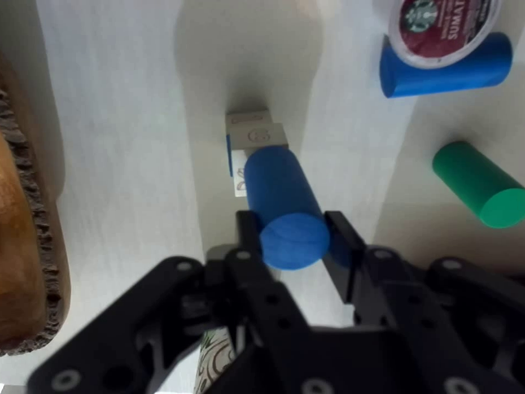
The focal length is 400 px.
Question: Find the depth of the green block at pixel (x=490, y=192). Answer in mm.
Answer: The camera is 224mm from the green block at pixel (x=490, y=192).

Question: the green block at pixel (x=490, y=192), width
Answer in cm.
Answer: My estimate is 2.8cm.

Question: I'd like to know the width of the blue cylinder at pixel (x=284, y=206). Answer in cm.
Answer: Around 2.6cm across.

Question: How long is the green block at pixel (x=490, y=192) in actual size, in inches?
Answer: close to 2.5in

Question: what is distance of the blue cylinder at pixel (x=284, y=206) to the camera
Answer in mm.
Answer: The camera is 158mm from the blue cylinder at pixel (x=284, y=206).

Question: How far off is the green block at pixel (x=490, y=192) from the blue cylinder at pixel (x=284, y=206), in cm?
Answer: They're about 14.3cm apart.

